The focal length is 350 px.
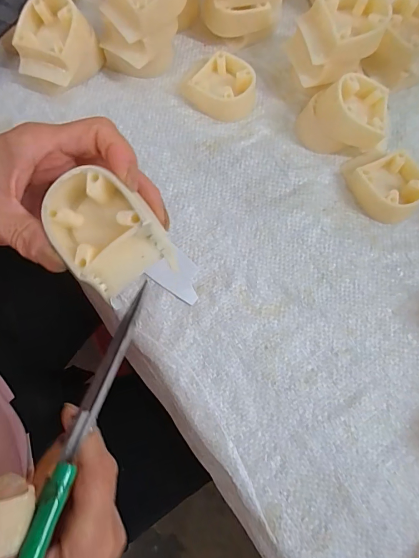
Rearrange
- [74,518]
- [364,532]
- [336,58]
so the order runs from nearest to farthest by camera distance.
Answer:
1. [74,518]
2. [364,532]
3. [336,58]

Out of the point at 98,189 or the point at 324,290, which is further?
the point at 324,290

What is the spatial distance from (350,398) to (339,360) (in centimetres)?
2.8

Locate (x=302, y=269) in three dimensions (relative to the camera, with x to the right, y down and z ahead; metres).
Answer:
(0.072, -0.008, 0.277)

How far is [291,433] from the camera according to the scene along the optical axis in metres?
0.25

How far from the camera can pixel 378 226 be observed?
290 mm

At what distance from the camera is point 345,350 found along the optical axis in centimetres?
26.6

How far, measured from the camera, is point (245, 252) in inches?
10.91

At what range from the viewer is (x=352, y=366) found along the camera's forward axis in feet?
0.87

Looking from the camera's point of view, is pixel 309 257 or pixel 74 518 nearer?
pixel 74 518

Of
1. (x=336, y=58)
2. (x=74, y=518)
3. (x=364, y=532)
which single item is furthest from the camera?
(x=336, y=58)

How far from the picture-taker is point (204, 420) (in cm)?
24.7

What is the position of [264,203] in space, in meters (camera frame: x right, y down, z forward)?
(0.044, -0.061, 0.286)

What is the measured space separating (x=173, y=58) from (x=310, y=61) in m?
0.12

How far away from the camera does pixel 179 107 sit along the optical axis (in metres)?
0.30

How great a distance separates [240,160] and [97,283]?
174 mm

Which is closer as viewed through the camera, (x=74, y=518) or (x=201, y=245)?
(x=74, y=518)

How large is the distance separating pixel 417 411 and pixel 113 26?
1.211 ft

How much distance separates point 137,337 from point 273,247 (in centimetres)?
12.5

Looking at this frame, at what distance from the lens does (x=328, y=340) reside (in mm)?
267

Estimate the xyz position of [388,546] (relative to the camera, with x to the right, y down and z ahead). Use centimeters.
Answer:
(11.7, 17.6, 23.8)

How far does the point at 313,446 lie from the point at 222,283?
13.1 centimetres

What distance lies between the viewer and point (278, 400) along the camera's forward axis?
0.25 metres
